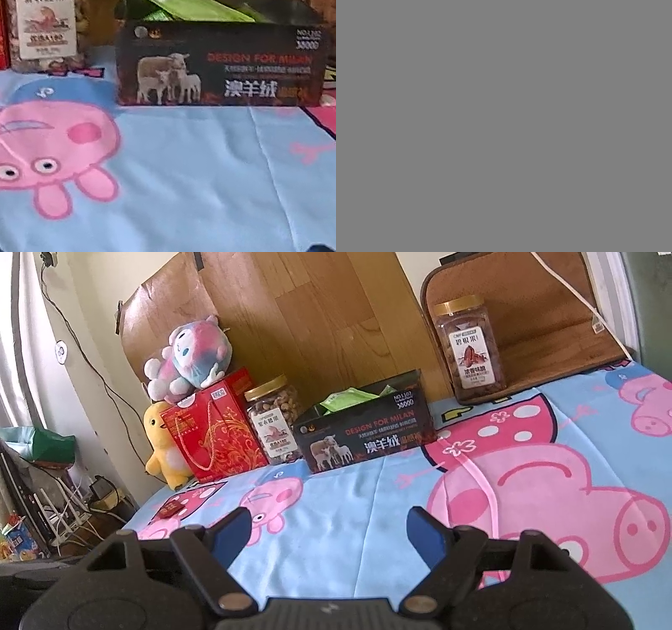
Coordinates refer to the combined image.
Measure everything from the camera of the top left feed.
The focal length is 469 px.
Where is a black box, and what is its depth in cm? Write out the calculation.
Position in the image: (222, 67)
Edge pixels: (115, 49), (329, 50)
Span in the image = sqrt((329 - 115)^2 + (50 - 49)^2) = 214 px
Physical span: about 19.9 cm
Distance = focal length * physical span / span in the image = 469 * 19.9 / 214 = 43.6 cm
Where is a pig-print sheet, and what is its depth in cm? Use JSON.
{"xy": [180, 162], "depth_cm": 36.2}
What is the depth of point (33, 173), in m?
0.347
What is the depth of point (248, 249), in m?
0.286
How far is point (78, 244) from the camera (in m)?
0.287
